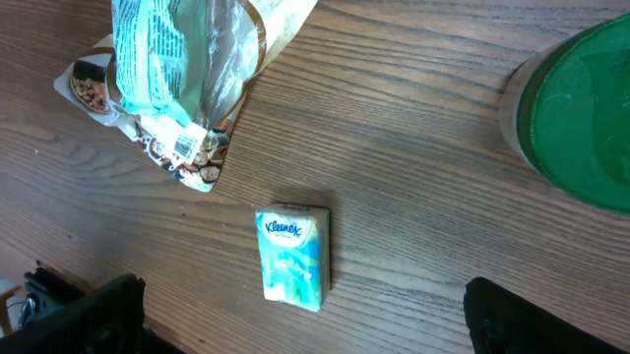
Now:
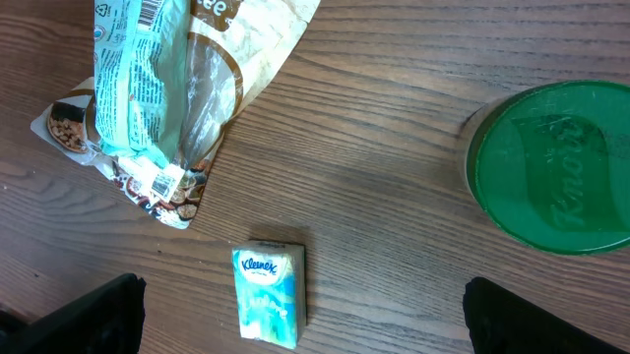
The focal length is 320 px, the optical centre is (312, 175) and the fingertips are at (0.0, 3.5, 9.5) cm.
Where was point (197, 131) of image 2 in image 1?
[219, 89]
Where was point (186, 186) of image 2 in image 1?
[208, 147]
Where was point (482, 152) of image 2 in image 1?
[541, 97]
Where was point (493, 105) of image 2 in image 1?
[548, 51]
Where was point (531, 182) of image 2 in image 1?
[598, 131]
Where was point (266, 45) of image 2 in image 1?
out of view
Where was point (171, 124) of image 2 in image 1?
[192, 80]
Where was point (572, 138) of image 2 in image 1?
out of view
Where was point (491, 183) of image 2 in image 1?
[550, 133]
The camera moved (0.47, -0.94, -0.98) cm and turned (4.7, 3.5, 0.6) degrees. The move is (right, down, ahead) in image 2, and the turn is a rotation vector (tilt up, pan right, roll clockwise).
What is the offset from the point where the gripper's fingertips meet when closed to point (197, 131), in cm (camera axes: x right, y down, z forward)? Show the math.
In image 1: (219, 89)
Lens distortion: small
Corrected for the turn = (219, 89) rotated by (-4.7, -3.5, -0.6) degrees = (199, 116)
Shift in y = 116 - 131 = -15 px
Pixels from centre = 116 - 175 = -59 px
Depth = (focal length * move down - pixels from centre * move ahead) / shift = (320 * (-0.94) - (-59) * (-0.98)) / (-15) = (-300.8 - 57.82) / (-15) = -358.62 / (-15) = 23.9 cm
Right of the camera = (x - centre x) * depth / focal length = (197 - 312) * 23.9 / 320 = -8.6 cm
Down from the camera = (y - centre y) * depth / focal length = (131 - 175) * 23.9 / 320 = -3.3 cm
From the fingertips = (right, down, depth) - fingertips = (-8.6, -3.3, 23.9) - (0.0, 3.5, 9.5) = (-8.6, -6.8, 14.4) cm
Between the fingers? no
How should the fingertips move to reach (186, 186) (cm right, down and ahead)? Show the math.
In image 1: (208, 147)
Lens distortion: small
Corrected for the turn = (208, 147) rotated by (-4.7, -3.5, -0.6) degrees = (186, 174)
Shift in y = 174 - 186 = -12 px
Pixels from centre = 174 - 175 = -1 px
Depth = (focal length * move down - pixels from centre * move ahead) / shift = (320 * (-0.94) - (-1) * (-0.98)) / (-12) = (-300.8 - 0.98) / (-12) = -301.78 / (-12) = 25.1 cm
Right of the camera = (x - centre x) * depth / focal length = (186 - 312) * 25.1 / 320 = -9.9 cm
Down from the camera = (y - centre y) * depth / focal length = (186 - 175) * 25.1 / 320 = 0.9 cm
From the fingertips = (right, down, depth) - fingertips = (-9.9, 0.9, 25.1) - (0.0, 3.5, 9.5) = (-9.9, -2.6, 15.6) cm
Between the fingers? no
